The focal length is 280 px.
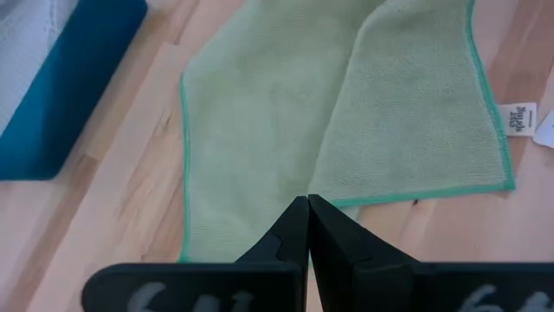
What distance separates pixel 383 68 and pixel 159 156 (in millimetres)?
226

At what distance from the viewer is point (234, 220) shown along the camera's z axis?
0.798 feet

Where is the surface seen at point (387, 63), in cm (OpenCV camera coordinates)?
(9.3, -8.2, 24.0)

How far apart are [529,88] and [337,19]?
16.4cm

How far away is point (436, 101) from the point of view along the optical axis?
224mm

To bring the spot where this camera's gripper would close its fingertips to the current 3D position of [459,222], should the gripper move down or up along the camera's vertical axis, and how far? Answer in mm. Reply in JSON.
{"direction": "down", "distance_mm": 27}

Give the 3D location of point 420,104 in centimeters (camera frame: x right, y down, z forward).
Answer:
(11.4, -4.4, 22.6)

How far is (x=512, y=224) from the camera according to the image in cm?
19.3

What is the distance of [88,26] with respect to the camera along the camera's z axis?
0.283 m

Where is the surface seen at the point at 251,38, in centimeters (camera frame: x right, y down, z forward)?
(-2.8, -12.1, 28.1)

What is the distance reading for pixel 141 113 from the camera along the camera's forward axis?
29.7 cm

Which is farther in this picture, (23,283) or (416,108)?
(23,283)

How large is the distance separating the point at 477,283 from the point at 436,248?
0.195m

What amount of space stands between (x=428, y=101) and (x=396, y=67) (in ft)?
0.132

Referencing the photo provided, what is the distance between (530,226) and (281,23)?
0.859 feet

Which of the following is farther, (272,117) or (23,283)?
(23,283)

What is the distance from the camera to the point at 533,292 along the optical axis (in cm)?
3.5

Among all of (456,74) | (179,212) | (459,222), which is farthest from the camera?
(179,212)

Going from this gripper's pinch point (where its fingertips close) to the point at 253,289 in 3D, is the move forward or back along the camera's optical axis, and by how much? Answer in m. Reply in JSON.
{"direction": "back", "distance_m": 0.074}

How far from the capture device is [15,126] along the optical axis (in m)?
0.257

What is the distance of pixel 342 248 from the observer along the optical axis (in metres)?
0.065

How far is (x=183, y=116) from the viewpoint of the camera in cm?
28.1

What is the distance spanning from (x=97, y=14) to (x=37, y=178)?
18.5 centimetres

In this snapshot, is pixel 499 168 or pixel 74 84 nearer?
pixel 499 168

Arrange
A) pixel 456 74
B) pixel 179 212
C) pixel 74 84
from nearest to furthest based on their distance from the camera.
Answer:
pixel 456 74
pixel 179 212
pixel 74 84

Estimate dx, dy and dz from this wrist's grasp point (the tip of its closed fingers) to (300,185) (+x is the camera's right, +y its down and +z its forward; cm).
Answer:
(0.8, 0.3, 12.7)

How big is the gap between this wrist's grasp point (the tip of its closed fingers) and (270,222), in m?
0.132
